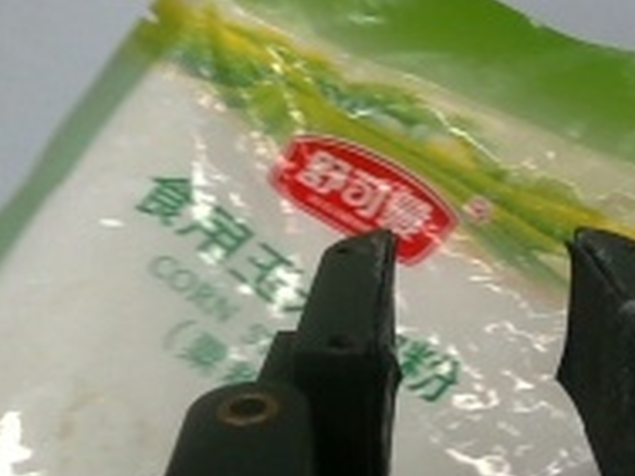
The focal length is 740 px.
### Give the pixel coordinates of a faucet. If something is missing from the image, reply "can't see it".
can't see it

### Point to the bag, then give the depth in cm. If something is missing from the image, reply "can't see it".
(234, 305), 15.4 cm

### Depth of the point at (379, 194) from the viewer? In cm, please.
16.1 cm

